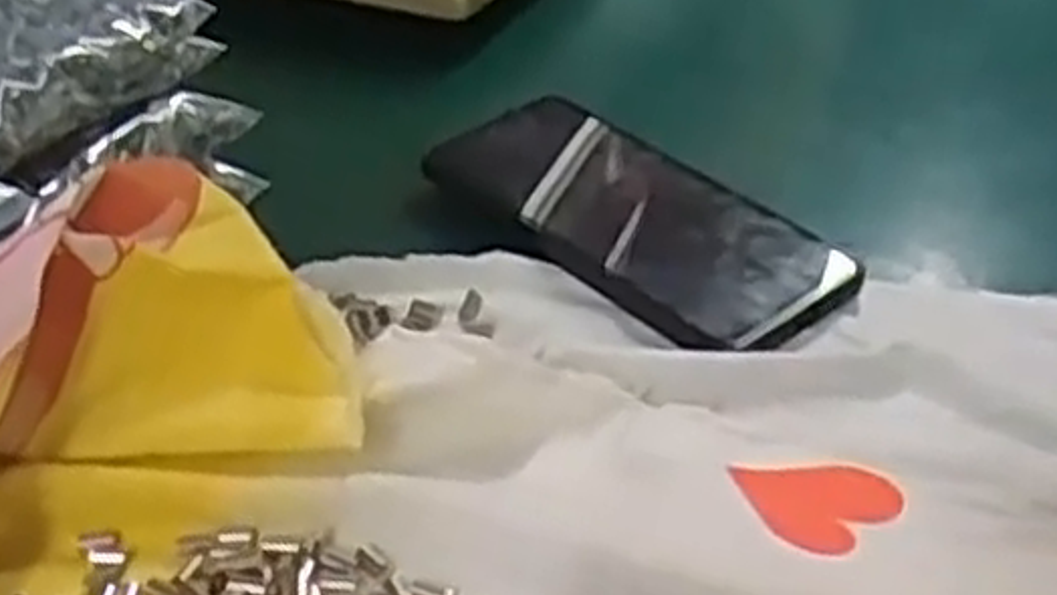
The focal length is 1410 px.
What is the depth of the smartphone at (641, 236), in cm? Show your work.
Edges: (467, 129), (815, 323)
Physical span across the line of sight ~ 15.1 cm
Span in the image = sqrt((815 - 467)**2 + (323 - 129)**2) = 398 px
Distance = focal length * physical span / span in the image = 1410 * 15.1 / 398 = 53.5 cm
